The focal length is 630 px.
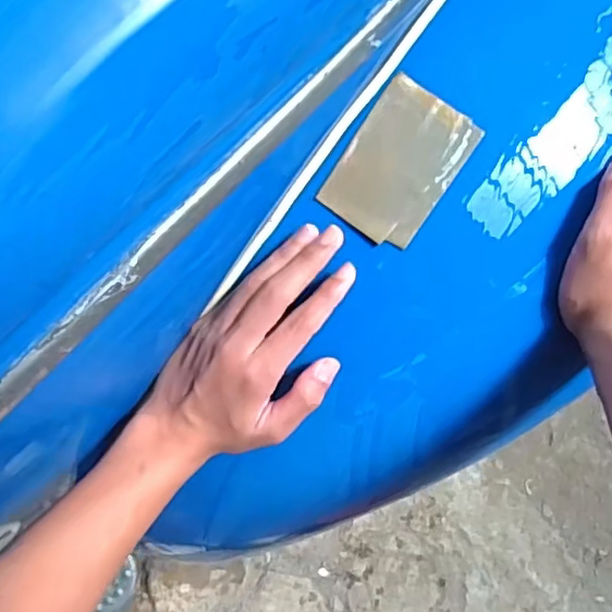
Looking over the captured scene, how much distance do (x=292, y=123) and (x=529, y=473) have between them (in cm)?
90.8

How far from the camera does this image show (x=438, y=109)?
1.273 feet

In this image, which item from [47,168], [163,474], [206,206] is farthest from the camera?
[163,474]

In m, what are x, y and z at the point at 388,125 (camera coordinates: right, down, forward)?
(0.050, -0.107, 0.389)

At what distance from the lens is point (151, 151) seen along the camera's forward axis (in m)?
0.278

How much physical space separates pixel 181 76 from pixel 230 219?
10.1 centimetres

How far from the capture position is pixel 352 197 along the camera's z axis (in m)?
0.391

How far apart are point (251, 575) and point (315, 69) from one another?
2.930 ft

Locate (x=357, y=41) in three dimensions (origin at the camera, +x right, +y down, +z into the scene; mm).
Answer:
(28, -138, 346)

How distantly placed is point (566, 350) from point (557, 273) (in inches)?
2.23

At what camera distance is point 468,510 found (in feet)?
3.390

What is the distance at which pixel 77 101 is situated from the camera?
257 mm

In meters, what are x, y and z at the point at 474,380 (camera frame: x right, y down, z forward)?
(0.113, 0.051, 0.421)

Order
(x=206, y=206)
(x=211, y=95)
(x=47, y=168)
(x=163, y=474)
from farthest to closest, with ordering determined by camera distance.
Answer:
(x=163, y=474), (x=206, y=206), (x=211, y=95), (x=47, y=168)

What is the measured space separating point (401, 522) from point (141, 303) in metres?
0.809

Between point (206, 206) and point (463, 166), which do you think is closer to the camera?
point (206, 206)

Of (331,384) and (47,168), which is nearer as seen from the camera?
(47,168)

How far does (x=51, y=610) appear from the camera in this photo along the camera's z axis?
0.981ft

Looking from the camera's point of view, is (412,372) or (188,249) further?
(412,372)

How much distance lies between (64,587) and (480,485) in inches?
34.05

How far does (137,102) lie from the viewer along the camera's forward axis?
26.5cm

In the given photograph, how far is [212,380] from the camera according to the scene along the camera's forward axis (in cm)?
38.4

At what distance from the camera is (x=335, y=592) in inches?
39.74
